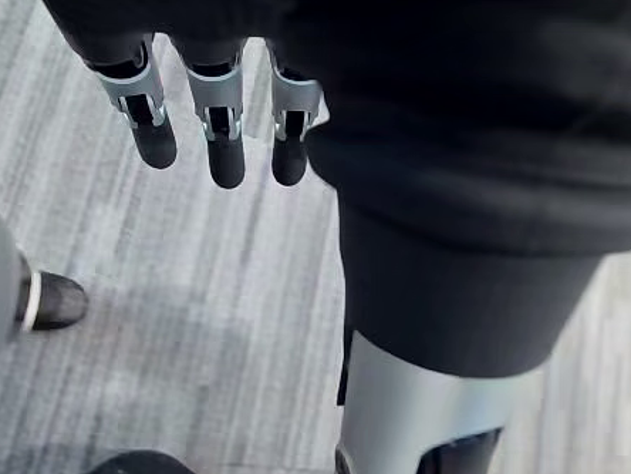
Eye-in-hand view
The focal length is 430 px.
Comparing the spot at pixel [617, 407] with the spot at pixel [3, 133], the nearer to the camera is the spot at pixel [3, 133].
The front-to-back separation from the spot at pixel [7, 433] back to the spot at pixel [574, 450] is 0.507 metres.
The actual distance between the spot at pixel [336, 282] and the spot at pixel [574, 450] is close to 0.744 metres.
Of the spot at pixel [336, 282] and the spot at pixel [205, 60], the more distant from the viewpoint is the spot at pixel [336, 282].
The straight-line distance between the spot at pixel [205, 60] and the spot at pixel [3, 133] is 0.492 metres.
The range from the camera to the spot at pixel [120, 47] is 0.099 metres.
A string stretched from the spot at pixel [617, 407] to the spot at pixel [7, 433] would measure 1.264 metres.
